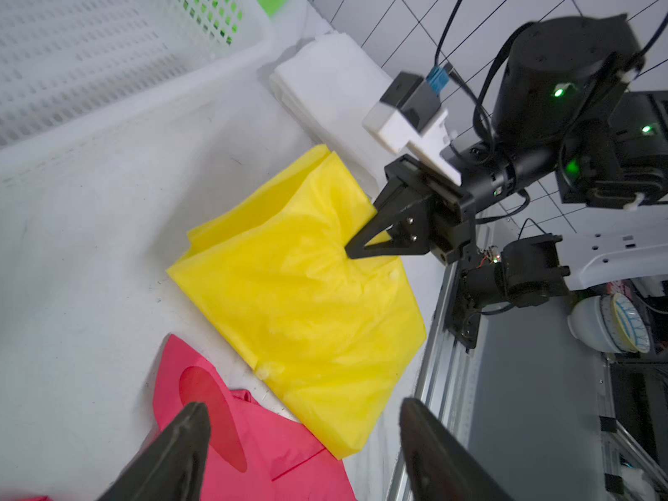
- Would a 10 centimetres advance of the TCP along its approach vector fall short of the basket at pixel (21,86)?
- yes
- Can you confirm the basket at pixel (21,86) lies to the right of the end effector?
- no
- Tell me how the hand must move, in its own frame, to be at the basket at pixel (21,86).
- 24.8 centimetres to the left, then 9.8 centimetres up, then 23.1 centimetres forward
